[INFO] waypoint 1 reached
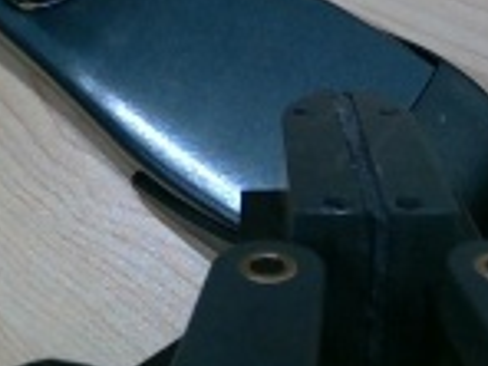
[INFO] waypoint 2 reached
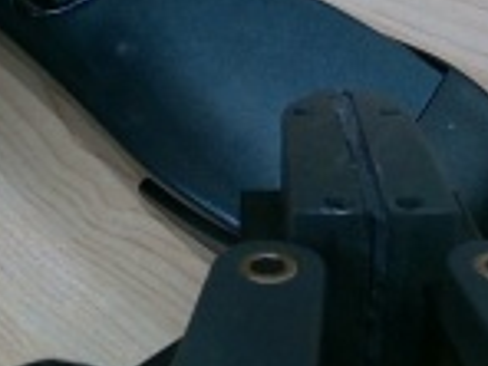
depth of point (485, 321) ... 0.061 m
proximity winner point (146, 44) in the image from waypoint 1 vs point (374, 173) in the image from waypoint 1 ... point (374, 173) in the image from waypoint 1
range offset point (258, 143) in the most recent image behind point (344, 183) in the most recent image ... 0.047 m
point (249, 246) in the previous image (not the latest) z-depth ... 0.074 m
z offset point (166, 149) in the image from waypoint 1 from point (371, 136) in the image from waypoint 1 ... 0.041 m
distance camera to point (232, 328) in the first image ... 0.063 m
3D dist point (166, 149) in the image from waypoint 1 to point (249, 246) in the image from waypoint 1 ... 0.057 m
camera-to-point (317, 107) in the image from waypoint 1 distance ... 0.094 m
